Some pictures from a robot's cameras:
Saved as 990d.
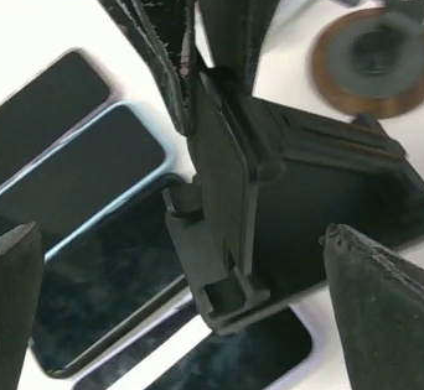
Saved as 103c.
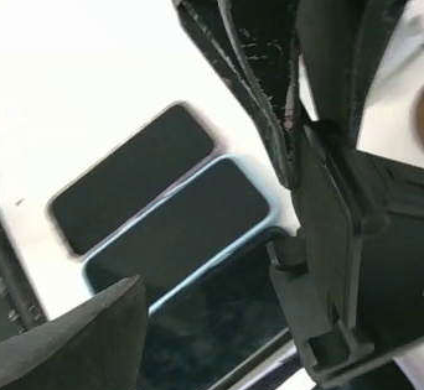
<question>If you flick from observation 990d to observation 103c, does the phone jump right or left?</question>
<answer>right</answer>
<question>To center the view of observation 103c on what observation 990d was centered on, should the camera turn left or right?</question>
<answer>right</answer>
